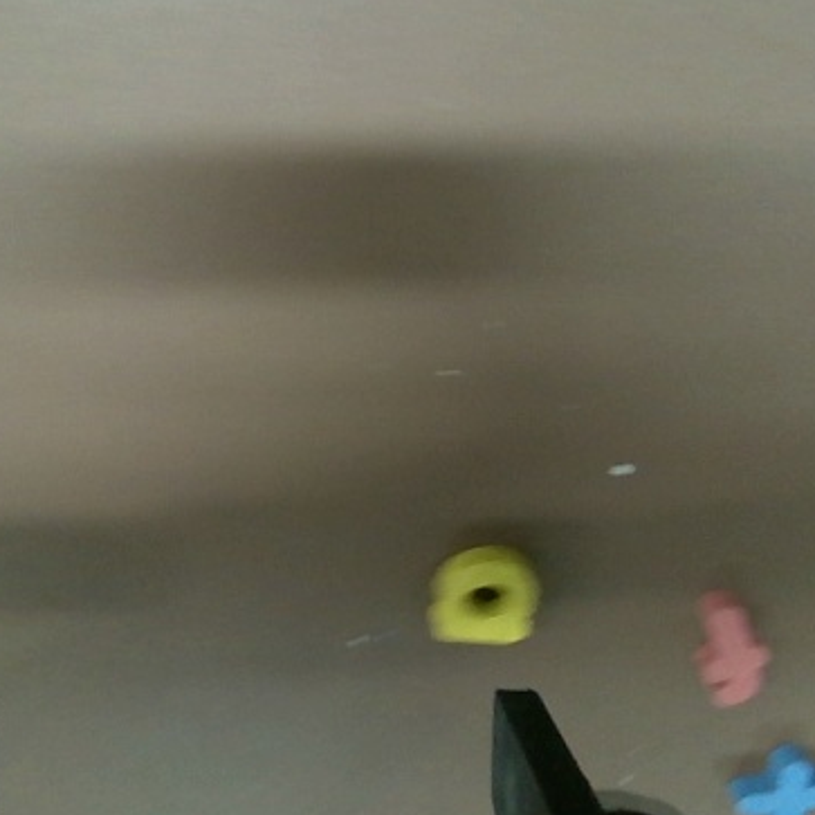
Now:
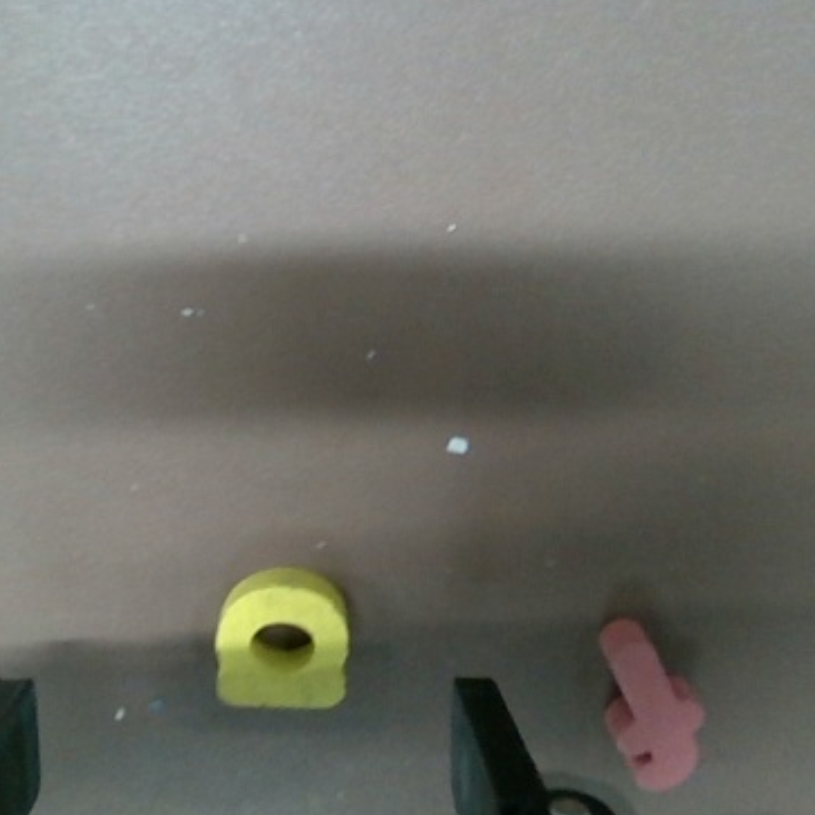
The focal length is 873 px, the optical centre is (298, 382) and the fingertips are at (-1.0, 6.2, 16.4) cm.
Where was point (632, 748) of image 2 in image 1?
[710, 678]
